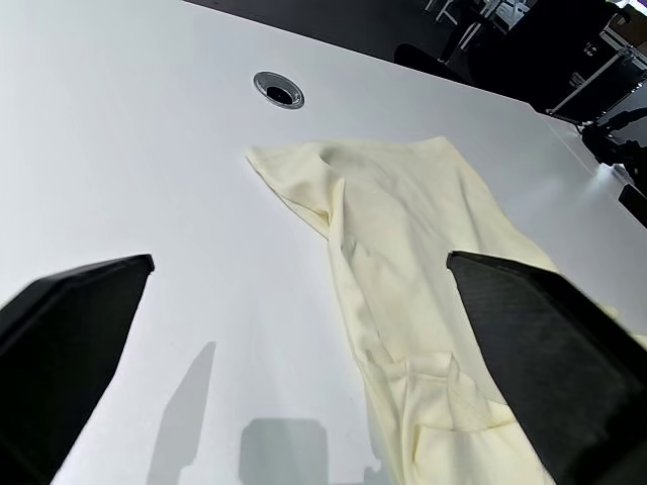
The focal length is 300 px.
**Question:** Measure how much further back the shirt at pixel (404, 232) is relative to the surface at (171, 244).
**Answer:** 10.4 centimeters.

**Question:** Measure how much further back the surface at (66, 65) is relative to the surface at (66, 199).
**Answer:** 5.4 centimeters.

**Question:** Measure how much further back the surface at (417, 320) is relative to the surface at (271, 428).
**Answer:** 8.3 centimeters.

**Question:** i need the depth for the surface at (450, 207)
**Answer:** 36.9 centimeters.

